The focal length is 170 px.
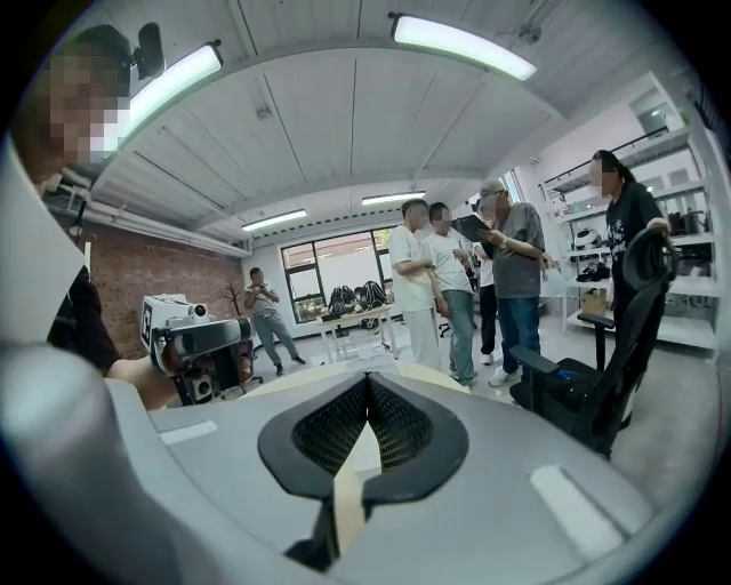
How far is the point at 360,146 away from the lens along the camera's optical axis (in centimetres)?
184.3

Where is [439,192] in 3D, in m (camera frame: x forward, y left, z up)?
(3.431, -1.656, 2.162)

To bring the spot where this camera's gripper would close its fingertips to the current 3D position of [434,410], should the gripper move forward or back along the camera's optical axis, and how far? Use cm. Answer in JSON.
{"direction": "back", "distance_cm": 4.1}

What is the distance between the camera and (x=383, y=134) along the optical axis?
165.9 centimetres

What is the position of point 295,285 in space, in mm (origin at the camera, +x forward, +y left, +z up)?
(4572, 1957, 85)

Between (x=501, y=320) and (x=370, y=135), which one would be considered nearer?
(x=501, y=320)

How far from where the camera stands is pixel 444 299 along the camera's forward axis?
4.307 feet

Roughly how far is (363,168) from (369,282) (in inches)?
69.68

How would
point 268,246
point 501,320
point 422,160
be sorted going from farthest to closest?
point 268,246 → point 422,160 → point 501,320

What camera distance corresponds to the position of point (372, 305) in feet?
8.098

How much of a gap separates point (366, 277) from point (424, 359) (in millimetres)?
3740

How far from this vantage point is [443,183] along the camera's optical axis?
3.030 m

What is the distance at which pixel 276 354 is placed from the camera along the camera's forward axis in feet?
8.277

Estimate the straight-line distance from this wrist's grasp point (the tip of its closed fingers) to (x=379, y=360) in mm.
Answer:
625

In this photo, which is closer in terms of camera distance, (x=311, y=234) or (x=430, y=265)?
(x=430, y=265)

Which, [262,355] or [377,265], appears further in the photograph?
[377,265]

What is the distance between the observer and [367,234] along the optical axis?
473.0cm

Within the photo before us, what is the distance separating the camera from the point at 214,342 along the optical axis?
131 mm

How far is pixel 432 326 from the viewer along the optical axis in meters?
1.142

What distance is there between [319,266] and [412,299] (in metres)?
3.877

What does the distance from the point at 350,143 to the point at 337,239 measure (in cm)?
299.3

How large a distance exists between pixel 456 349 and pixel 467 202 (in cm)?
521.9

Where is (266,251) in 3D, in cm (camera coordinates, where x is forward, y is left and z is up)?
(426.4, 269.9, 98.6)

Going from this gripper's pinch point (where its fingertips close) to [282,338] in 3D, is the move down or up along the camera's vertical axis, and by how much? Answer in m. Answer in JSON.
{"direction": "down", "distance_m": 0.747}

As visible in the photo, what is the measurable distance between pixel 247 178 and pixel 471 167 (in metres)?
3.673

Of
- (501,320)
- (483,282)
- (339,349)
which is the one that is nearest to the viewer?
(501,320)

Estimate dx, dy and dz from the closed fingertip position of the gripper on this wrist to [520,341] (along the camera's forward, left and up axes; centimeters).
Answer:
(85.4, -111.3, -32.7)
